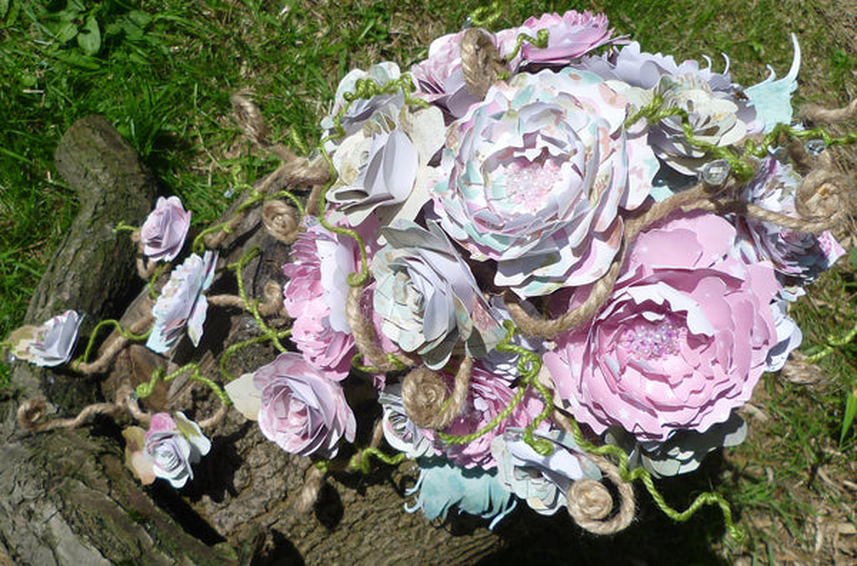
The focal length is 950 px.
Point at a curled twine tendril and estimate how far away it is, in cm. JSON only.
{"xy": [642, 476], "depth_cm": 41.5}
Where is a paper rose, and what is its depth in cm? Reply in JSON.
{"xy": [670, 336], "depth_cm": 39.7}
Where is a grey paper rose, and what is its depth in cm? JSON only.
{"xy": [430, 296], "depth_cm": 38.1}
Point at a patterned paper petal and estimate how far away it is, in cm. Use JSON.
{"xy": [459, 492], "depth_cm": 48.6}
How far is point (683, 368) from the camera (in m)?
0.397
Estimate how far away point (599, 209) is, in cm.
38.1
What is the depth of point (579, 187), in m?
0.375
